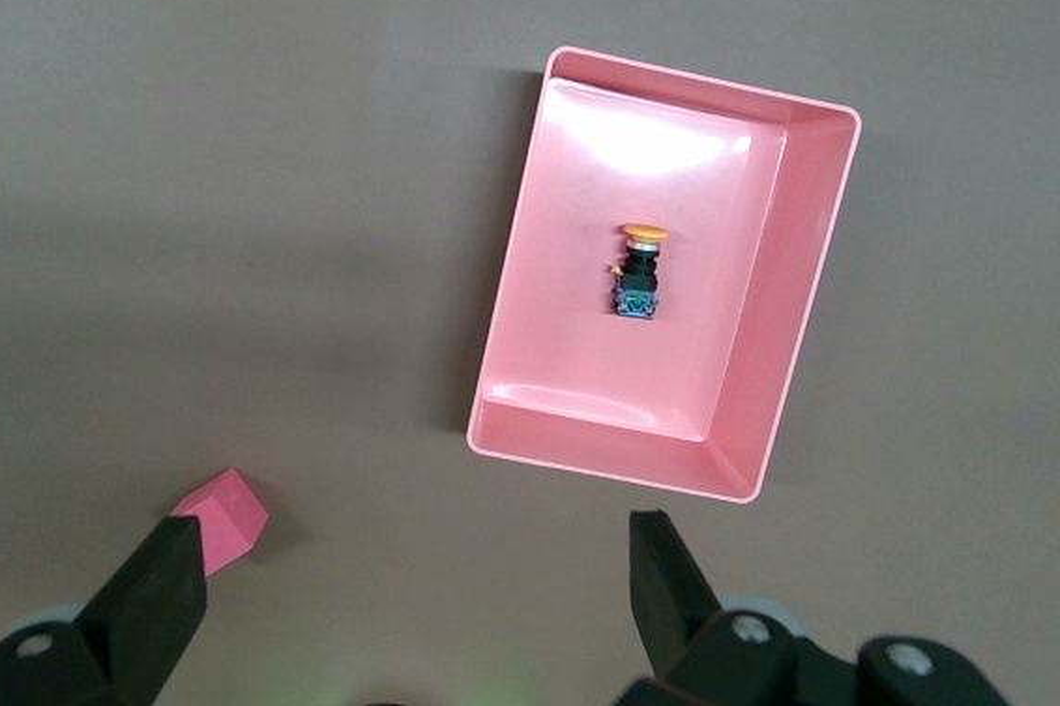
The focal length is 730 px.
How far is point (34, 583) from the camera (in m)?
0.709
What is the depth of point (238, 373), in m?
0.676
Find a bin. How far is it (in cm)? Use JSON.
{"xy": [808, 278], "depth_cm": 57.4}
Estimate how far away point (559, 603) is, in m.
0.709
